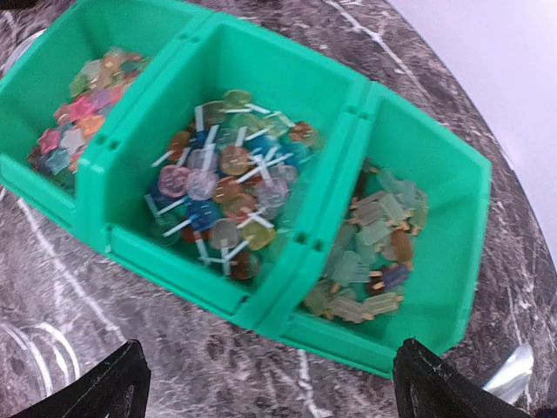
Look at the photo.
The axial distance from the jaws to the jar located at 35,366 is 3.2 cm.
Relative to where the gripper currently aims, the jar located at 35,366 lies 19.0 cm left and 9.8 cm down.
